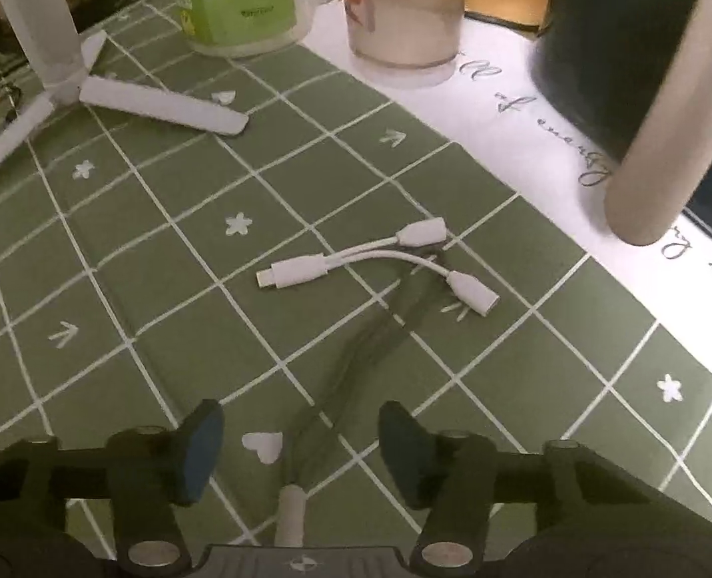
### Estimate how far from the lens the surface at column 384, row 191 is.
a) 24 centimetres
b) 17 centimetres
a) 24 centimetres

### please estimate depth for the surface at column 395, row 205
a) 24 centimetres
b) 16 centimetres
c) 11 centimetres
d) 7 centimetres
a) 24 centimetres

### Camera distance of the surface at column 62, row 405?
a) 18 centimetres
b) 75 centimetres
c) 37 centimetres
a) 18 centimetres

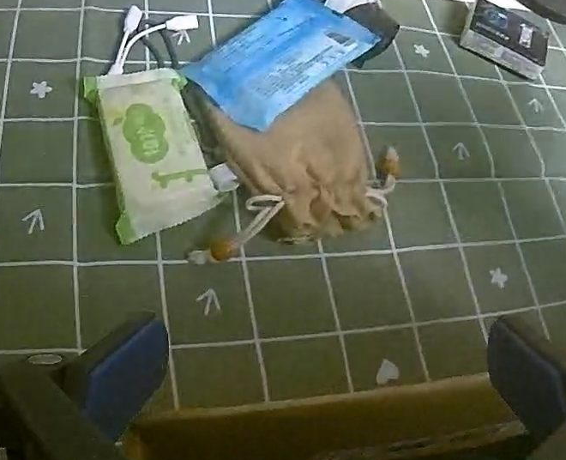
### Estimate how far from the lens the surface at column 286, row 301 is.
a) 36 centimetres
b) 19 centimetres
a) 36 centimetres

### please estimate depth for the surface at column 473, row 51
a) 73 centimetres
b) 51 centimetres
b) 51 centimetres

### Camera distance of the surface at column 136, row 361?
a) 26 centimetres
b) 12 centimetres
b) 12 centimetres

